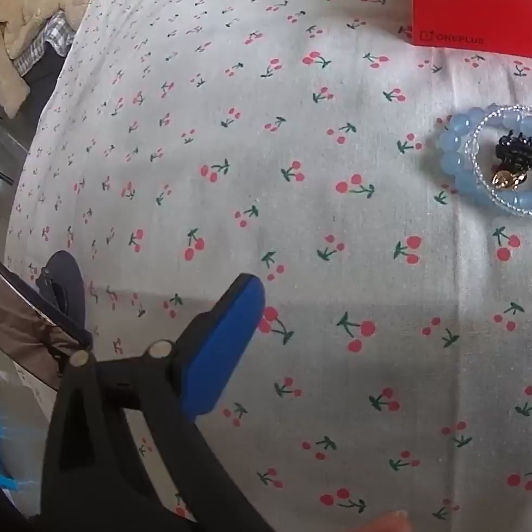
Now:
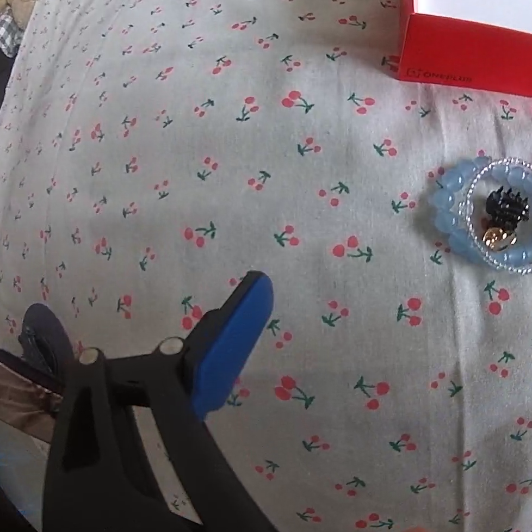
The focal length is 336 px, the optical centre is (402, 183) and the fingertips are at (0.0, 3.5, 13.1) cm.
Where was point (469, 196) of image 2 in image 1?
[476, 136]
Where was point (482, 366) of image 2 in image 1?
[485, 316]
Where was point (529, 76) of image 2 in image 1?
out of view
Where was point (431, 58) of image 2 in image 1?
[440, 16]
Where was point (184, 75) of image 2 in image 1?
[220, 47]
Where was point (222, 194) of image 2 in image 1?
[239, 136]
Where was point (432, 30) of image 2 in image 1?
out of view
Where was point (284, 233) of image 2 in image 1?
[291, 168]
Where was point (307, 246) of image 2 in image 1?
[312, 181]
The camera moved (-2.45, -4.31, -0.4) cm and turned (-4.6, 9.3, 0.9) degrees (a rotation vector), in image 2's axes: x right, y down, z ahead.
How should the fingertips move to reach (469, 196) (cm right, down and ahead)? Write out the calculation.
Match in image 1: (476, 136)
Lens distortion: small
Corrected for the turn = (476, 136) rotated by (4.6, -9.3, -0.9) degrees = (420, 109)
Shift in y = 109 - 196 = -87 px
Pixels from centre = 109 - 183 = -74 px
Depth = (focal length * move down - pixels from centre * move ahead) / shift = (336 * (-4.31) - (-74) * (-0.4)) / (-87) = (-1448.16 - 29.6) / (-87) = -1477.76 / (-87) = 17.0 cm
Right of the camera = (x - centre x) * depth / focal length = (469 - 402) * 17.0 / 336 = 3.4 cm
Down from the camera = (y - centre y) * depth / focal length = (196 - 183) * 17.0 / 336 = 0.7 cm
From the fingertips = (right, down, depth) - fingertips = (3.4, 0.7, 17.0) - (0.0, 3.5, 13.1) = (3.4, -2.8, 3.9) cm
Between the fingers? no
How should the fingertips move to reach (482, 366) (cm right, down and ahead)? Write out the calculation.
Match in image 1: (485, 316)
Lens distortion: too large to triangulate
Depth by eye: about 13.8 cm
Right of the camera: about 3.8 cm
Down from the camera: about 8.6 cm
From the fingertips = (right, down, depth) - fingertips = (3.8, 8.6, 13.8) - (0.0, 3.5, 13.1) = (3.8, 5.1, 0.7) cm
Between the fingers? no
